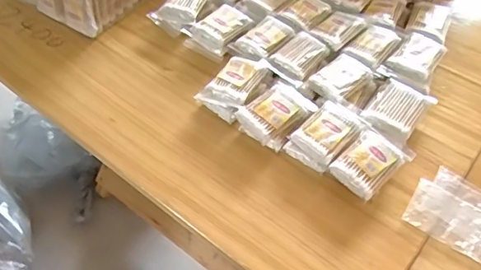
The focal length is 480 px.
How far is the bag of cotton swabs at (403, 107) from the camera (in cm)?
61.0
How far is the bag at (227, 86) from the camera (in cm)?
63.3
